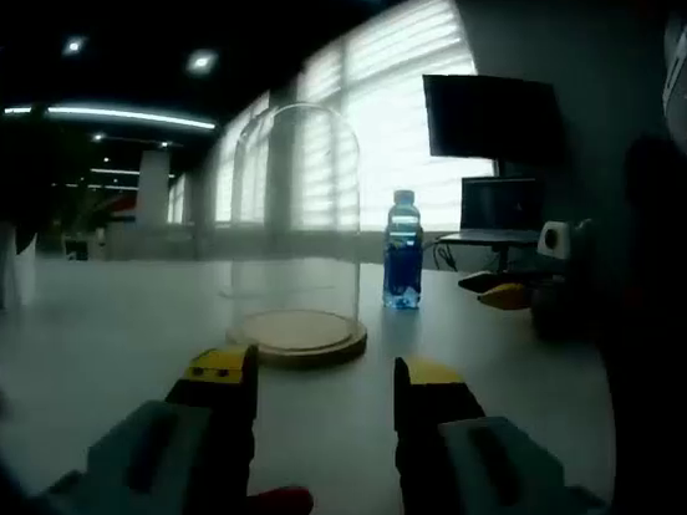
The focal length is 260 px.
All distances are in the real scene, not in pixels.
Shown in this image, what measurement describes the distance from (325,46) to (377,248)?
2132 millimetres

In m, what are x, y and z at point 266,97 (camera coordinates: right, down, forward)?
(-0.980, -2.042, 2.834)

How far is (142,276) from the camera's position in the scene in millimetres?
582

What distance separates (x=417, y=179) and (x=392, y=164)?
22.0cm

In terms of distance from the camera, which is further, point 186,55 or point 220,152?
point 220,152

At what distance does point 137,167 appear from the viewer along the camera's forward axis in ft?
12.38

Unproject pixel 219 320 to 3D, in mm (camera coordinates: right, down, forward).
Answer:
(-183, 96, 354)

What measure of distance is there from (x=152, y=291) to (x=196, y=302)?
0.462 ft

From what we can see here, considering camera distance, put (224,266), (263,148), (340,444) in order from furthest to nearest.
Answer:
(224,266) > (263,148) > (340,444)

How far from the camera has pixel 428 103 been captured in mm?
881

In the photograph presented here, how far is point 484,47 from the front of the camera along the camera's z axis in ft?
3.34

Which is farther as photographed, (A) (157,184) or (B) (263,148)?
(A) (157,184)

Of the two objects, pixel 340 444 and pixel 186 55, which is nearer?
pixel 340 444

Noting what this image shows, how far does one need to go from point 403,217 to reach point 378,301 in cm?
18.0

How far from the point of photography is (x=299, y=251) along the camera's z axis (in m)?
0.25

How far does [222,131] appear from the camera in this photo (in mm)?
3792

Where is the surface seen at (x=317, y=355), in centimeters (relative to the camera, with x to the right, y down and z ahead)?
(-2.4, 9.7, 24.7)

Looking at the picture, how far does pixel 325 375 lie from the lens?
0.747ft

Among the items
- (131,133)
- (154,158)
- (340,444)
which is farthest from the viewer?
(154,158)

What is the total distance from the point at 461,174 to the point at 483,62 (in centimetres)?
72.7

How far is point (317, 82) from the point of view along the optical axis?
7.026ft

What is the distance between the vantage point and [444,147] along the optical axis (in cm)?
89.1

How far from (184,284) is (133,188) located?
16.848 feet
